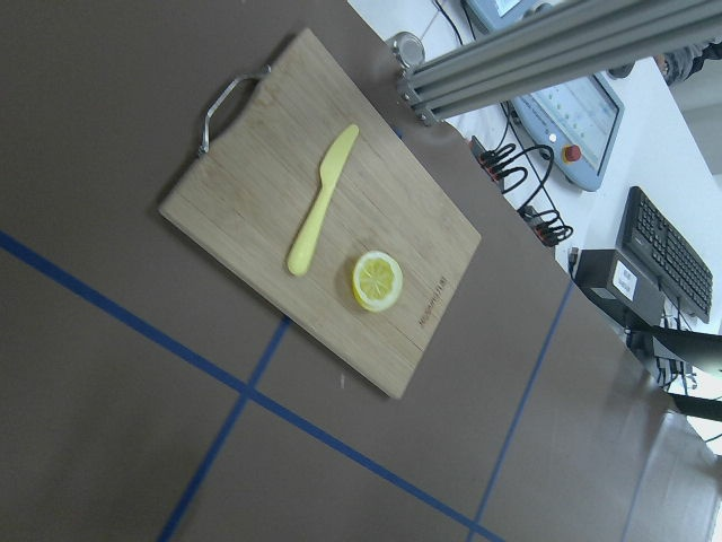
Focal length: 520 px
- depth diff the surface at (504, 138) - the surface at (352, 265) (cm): 29.6
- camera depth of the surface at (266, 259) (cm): 50.0
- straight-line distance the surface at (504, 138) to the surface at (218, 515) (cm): 68.4
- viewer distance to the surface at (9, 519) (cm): 39.5
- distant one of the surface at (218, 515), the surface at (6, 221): surface at (218, 515)
